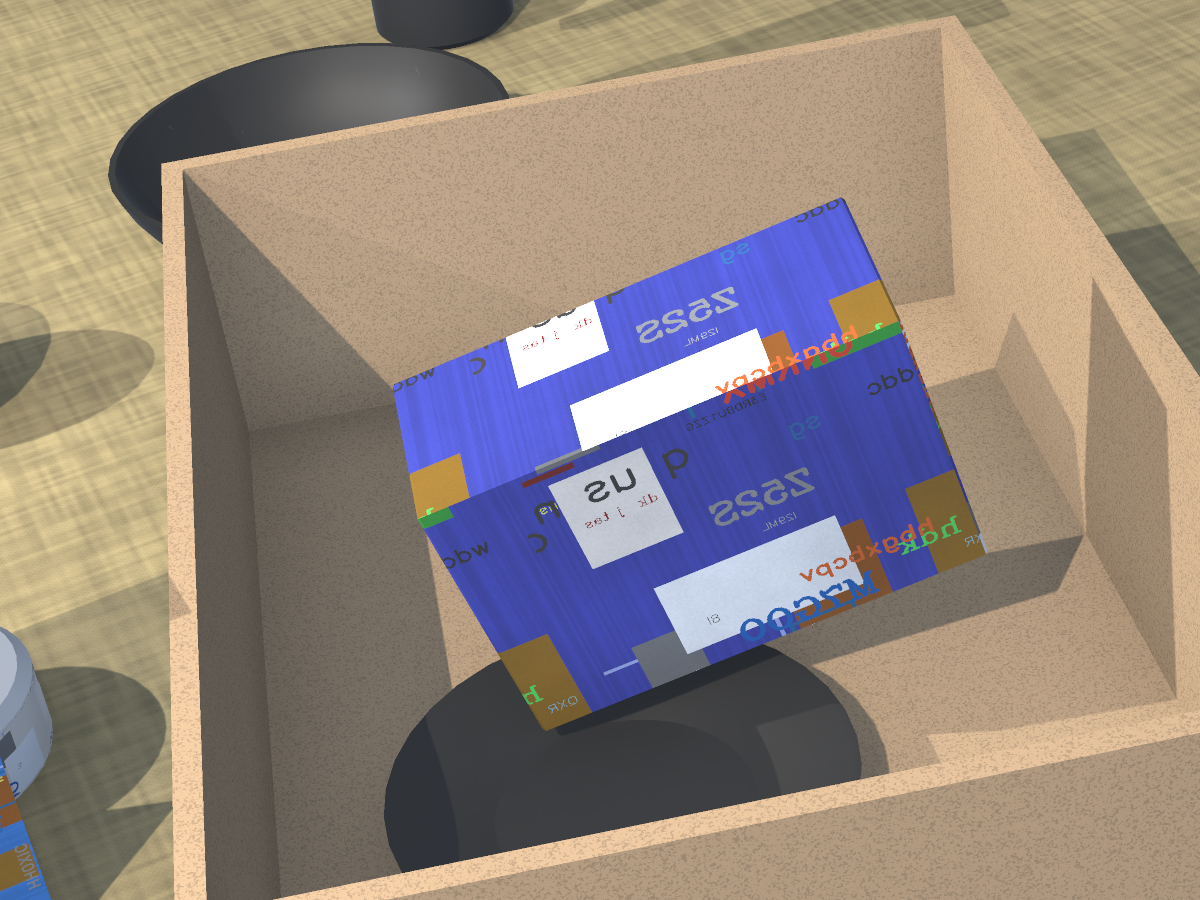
Please tell me the depth of the box at <686, 467> as seen from the camera.
Answer:
The distance between the lens and the box at <686, 467> is 71.6 cm.
Where along the depth axis is point <95, 363>, counting from the camera?
Answer:
Relative to the camera, point <95, 363> sits at a depth of 102.4 cm.
Find which of point <525, 127> and point <218, 711> lies farther from the camera.
Answer:
From the camera's viewpoint, the farther of point <525, 127> and point <218, 711> is point <525, 127>.
By what amount is point <497, 668> deeper than point <635, 896>?
Answer:
The extra depth of point <497, 668> over point <635, 896> is 20.9 cm.
